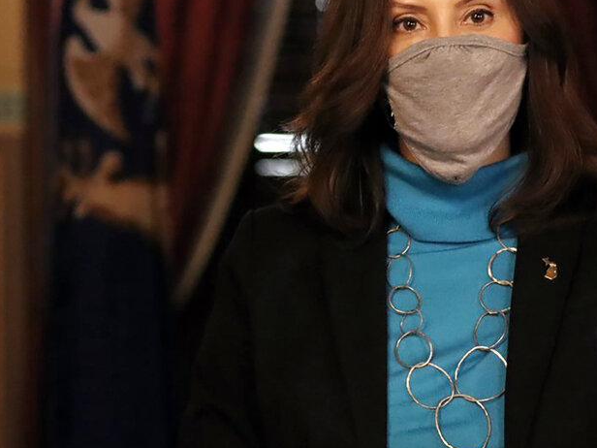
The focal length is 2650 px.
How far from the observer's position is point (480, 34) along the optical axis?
3.38 metres

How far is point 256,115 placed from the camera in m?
7.60

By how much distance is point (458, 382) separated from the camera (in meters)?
3.24

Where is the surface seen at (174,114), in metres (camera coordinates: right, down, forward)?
(-0.35, -0.31, 7.54)

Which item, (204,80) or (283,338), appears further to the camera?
(204,80)

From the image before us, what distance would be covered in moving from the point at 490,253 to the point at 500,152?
0.18 m

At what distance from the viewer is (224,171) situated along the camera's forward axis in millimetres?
7585

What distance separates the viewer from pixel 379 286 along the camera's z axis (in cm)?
338

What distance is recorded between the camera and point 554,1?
11.4 feet

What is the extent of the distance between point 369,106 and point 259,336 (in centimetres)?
35

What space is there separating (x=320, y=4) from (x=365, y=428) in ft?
16.2

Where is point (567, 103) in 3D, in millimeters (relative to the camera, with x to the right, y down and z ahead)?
(354, -159, 3487)

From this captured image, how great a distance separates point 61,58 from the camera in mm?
7273

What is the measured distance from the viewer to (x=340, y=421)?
10.4 ft

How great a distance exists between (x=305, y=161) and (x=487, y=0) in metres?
0.44

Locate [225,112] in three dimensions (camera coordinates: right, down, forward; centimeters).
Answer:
(-21, -32, 751)

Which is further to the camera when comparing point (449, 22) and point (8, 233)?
point (8, 233)

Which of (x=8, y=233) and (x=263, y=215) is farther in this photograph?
(x=8, y=233)

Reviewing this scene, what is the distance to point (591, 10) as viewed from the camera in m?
7.45

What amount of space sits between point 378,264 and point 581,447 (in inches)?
17.4

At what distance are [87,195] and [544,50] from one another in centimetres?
388
